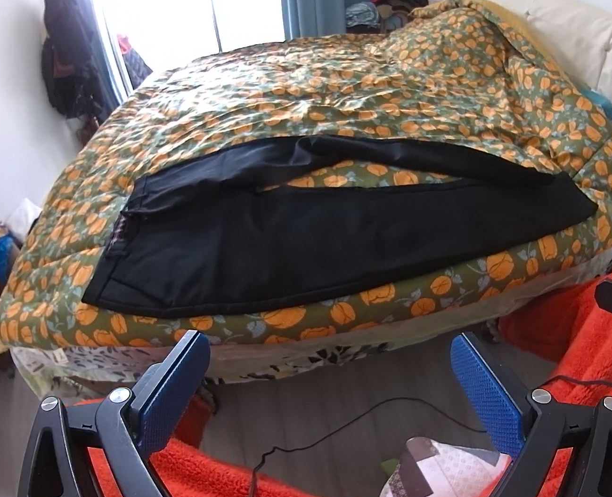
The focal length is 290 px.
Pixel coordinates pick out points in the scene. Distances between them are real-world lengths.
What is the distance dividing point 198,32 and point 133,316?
2784 millimetres

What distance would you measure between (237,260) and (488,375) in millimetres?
344

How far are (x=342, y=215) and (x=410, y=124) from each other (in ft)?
1.246

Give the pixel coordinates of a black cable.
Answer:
(334, 432)

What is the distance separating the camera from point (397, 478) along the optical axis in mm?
212

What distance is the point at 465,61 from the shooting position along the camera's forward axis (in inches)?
32.26

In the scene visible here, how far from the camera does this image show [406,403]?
66.3cm

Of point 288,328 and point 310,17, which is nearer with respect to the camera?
point 288,328

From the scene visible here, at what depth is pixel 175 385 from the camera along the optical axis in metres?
0.083

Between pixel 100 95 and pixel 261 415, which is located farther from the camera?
pixel 100 95

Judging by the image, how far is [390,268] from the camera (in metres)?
0.357

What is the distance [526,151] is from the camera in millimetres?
536

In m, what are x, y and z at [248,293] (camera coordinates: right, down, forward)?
(-0.071, 0.055, 0.349)

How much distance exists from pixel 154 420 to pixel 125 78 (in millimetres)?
3020

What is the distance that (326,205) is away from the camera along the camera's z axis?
1.457ft

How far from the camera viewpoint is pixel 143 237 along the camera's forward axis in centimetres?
42.6

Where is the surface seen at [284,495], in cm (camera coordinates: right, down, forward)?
(-2.6, 23.8, 20.5)

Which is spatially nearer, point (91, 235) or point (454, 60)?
point (91, 235)
